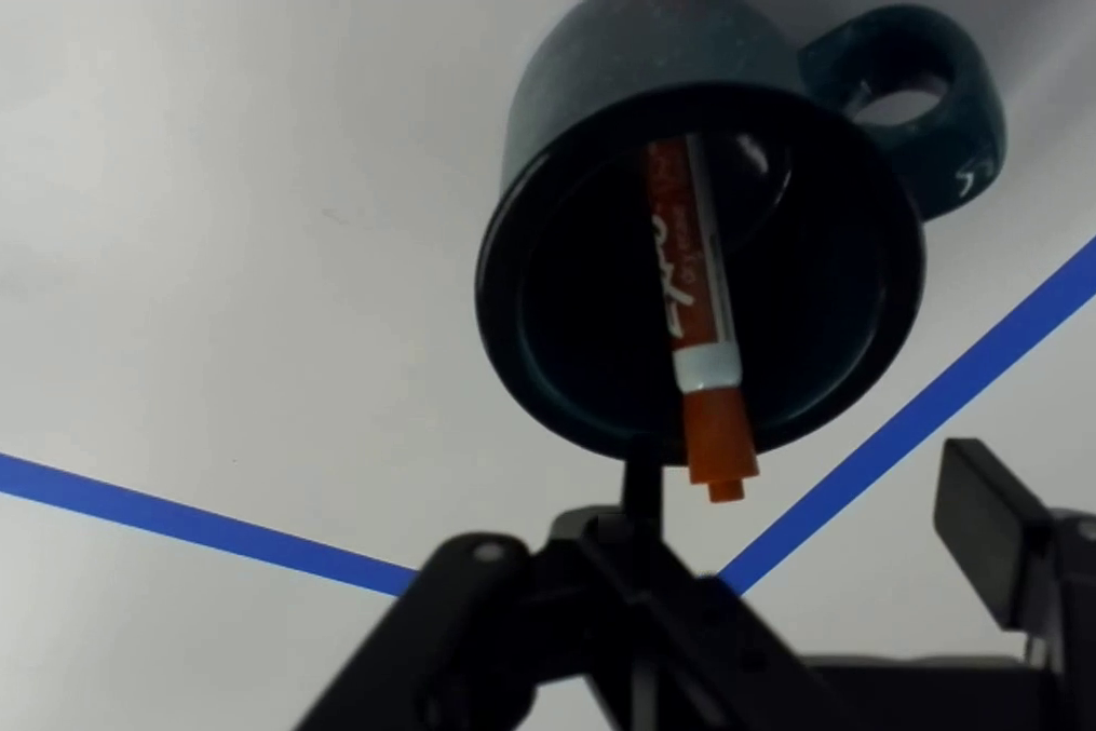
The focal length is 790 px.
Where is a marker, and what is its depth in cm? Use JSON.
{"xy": [699, 282], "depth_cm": 19.9}
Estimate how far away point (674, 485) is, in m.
0.36
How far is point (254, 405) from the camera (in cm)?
30.2
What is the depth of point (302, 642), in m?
0.41
